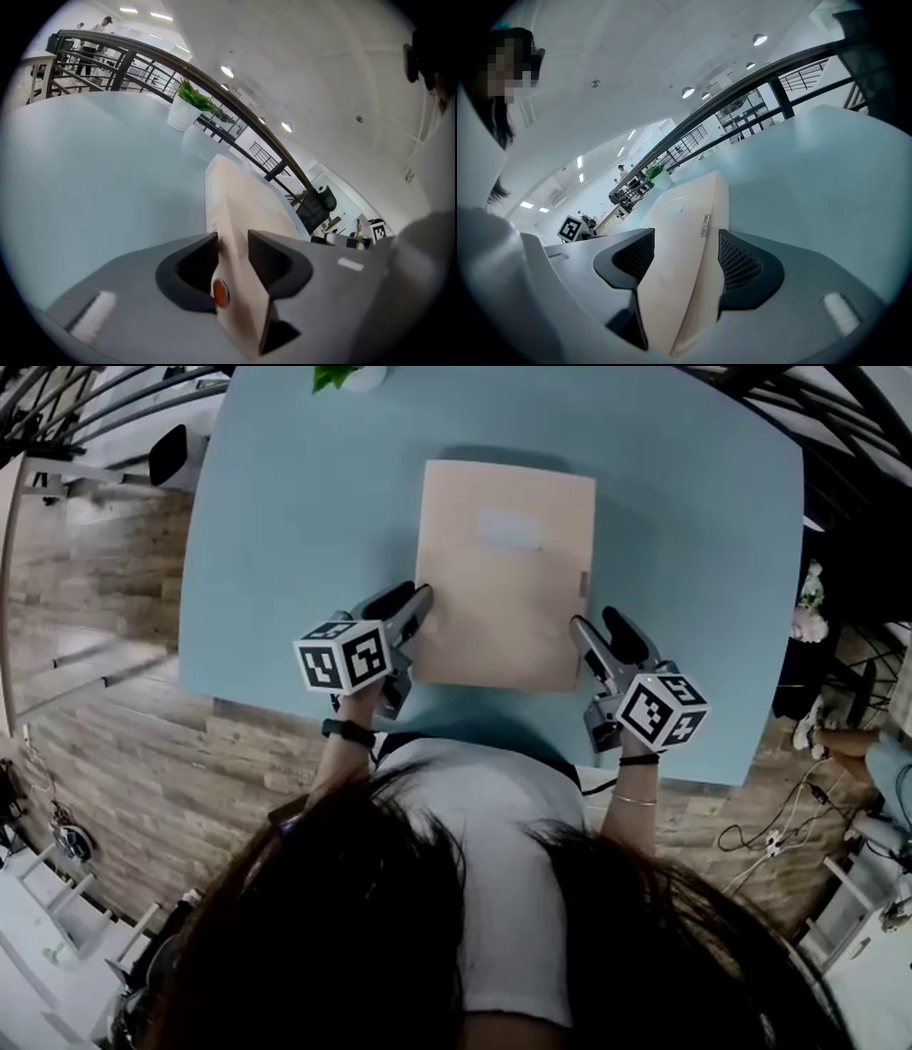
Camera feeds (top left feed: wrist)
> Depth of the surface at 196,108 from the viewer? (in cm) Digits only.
28.3
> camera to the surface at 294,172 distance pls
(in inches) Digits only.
35.3
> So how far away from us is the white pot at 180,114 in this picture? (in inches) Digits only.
11.3
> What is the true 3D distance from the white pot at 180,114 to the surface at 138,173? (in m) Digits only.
0.249
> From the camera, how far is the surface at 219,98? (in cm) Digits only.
53.3
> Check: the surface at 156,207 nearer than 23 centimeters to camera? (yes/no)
Yes
